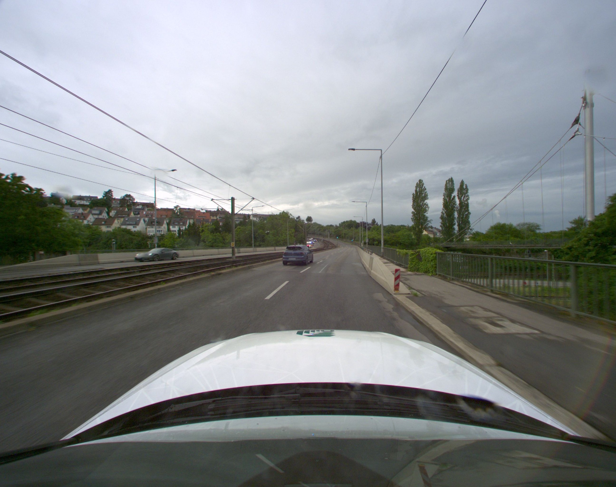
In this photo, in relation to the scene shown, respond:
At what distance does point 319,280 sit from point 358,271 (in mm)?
3944

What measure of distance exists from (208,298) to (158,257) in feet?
68.2

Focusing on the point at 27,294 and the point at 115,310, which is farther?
the point at 27,294

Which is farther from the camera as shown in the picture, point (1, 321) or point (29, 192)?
point (29, 192)

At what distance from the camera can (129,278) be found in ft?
31.6

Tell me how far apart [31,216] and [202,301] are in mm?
24689

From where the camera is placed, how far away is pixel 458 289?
688 cm

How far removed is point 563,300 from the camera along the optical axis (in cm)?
438

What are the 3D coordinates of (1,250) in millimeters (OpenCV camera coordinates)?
(-23007, 624, 17070)

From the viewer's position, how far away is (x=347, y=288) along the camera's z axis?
25.4 feet

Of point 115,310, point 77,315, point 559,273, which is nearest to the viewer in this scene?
point 559,273

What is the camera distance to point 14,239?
17.8m

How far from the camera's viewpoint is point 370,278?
996 centimetres

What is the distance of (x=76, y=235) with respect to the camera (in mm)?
24302

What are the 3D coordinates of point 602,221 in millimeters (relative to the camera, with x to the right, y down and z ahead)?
(17323, -1205, 13783)

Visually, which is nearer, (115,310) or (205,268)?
(115,310)

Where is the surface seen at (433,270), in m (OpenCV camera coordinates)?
(5.29, 1.20, 10.09)

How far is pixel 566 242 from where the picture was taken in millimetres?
13833

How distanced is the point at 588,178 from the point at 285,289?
239 feet

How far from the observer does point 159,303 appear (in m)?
5.79

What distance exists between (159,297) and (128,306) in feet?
3.06

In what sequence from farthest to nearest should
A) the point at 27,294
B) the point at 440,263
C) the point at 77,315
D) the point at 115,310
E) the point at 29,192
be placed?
the point at 29,192 → the point at 440,263 → the point at 27,294 → the point at 115,310 → the point at 77,315

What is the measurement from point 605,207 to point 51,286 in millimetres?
23825
